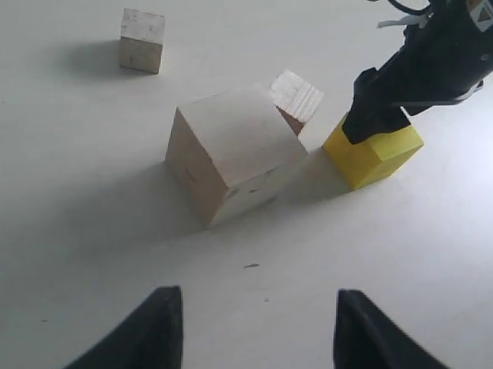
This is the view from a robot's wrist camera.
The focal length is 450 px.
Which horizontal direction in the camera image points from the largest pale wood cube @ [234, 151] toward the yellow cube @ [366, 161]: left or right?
Right.
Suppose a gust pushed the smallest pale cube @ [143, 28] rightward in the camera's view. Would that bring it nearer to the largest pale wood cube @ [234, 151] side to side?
Yes.
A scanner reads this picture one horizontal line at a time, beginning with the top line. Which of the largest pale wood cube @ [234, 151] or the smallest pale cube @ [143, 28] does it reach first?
The smallest pale cube.
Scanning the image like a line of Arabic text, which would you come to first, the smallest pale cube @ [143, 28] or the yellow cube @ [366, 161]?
The yellow cube.
